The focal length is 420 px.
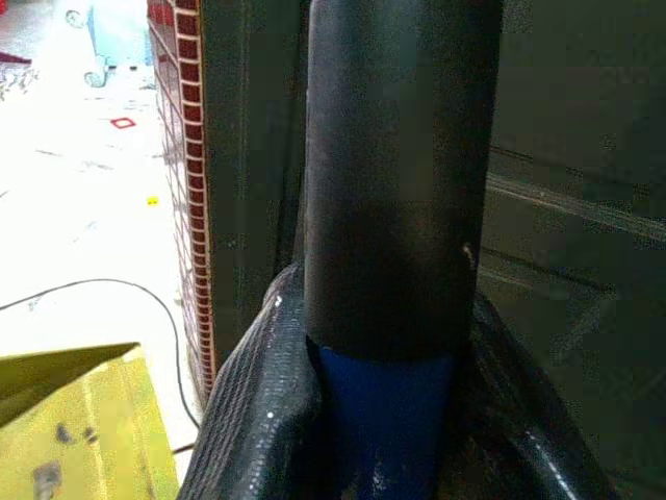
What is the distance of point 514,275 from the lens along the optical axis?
0.48 m

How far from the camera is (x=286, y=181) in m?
0.47

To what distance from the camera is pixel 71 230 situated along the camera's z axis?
1113mm

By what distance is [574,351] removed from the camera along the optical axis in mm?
524

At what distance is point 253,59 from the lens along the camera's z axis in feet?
1.21

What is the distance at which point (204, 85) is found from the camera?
14.52 inches

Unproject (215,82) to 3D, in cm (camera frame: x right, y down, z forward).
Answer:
(-10.5, -14.6, 37.1)

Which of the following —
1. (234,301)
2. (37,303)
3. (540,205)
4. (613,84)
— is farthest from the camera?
(37,303)

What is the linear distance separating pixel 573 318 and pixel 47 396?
63.1 centimetres

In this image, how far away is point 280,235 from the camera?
52.9cm

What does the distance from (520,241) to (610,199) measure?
89 mm

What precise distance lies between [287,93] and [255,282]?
0.886 feet

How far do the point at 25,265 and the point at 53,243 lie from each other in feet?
0.28

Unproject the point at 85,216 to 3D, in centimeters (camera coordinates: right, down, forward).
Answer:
(-69.2, -8.6, 116.1)

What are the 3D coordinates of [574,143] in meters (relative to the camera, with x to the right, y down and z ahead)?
(0.213, -0.092, 0.371)

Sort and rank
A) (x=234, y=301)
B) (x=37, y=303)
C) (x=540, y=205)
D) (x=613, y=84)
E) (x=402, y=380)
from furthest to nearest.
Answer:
(x=37, y=303) → (x=234, y=301) → (x=540, y=205) → (x=613, y=84) → (x=402, y=380)

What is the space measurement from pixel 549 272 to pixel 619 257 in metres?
0.07

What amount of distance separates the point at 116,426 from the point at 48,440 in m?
0.07

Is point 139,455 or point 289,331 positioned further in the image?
point 139,455

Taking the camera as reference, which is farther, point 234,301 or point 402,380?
point 234,301

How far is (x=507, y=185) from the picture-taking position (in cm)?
41.2

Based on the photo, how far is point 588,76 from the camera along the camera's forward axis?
13.26 inches

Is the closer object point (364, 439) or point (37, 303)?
point (364, 439)
